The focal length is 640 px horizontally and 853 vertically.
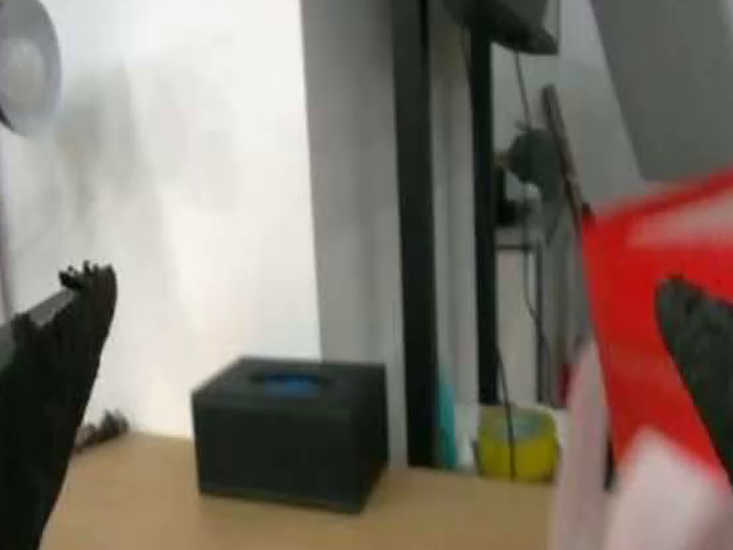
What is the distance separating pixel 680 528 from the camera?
14.5cm

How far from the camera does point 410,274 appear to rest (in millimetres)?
893

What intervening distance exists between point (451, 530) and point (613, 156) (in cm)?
237.5

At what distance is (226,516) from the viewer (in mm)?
700

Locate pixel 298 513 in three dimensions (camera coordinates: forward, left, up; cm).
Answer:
(69.8, 7.5, -19.6)

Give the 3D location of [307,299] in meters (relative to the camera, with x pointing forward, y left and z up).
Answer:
(0.814, 0.076, -0.024)

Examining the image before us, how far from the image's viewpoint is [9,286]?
39.02 inches

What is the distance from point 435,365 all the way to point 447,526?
271 mm

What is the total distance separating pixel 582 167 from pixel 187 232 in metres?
2.28

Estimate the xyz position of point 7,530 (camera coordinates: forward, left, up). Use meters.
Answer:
(0.083, 0.048, -0.026)

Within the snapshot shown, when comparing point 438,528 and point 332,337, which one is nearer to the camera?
point 438,528

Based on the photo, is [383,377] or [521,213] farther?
[521,213]

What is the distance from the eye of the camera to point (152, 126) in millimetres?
859

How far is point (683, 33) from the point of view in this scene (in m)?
1.56

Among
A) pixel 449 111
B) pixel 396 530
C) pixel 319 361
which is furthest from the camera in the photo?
pixel 449 111

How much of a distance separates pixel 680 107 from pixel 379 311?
1.10 metres

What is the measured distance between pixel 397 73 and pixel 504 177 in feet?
4.00

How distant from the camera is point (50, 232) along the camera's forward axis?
0.95 metres

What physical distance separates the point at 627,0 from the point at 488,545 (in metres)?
1.40

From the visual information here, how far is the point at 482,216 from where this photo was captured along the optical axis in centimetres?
141.7

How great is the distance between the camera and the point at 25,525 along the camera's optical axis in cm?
8.7

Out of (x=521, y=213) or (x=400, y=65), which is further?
(x=521, y=213)

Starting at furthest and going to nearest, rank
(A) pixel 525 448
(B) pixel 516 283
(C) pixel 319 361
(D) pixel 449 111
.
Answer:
(B) pixel 516 283 > (D) pixel 449 111 > (A) pixel 525 448 > (C) pixel 319 361
